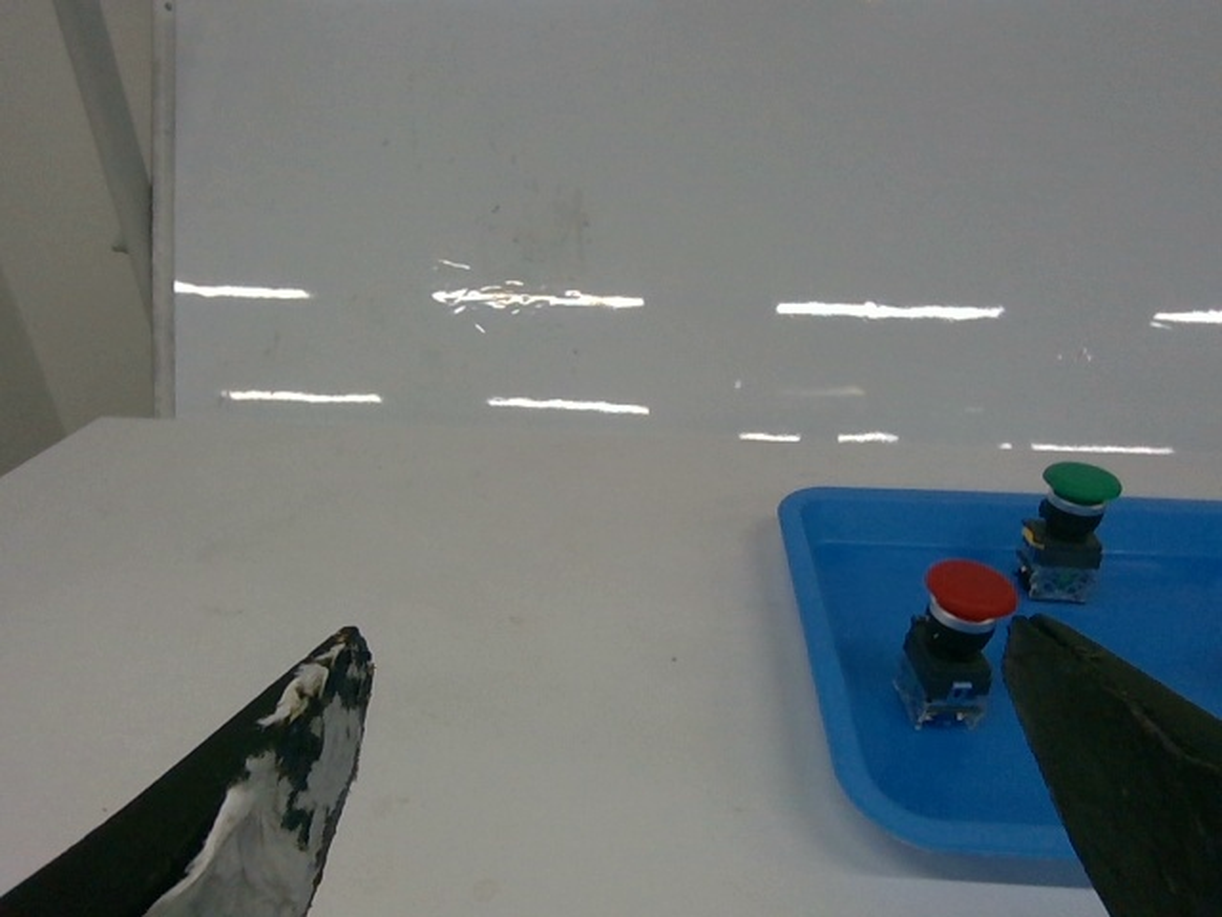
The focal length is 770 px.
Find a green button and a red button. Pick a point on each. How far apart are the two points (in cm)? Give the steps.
Green button: pixel (1089, 486), depth ≈ 41.2 cm
Red button: pixel (969, 591), depth ≈ 33.2 cm
Offset in the image plane ≈ 11.1 cm
Depth offset = 41.2 - 33.2 = 8.0 cm
Total distance = √(offset in the image plane² + depth offset²) = √(11.1² + 8.0²) = 13.7 cm
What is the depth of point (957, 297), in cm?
63.8
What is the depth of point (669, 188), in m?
0.639
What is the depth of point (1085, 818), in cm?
8.5
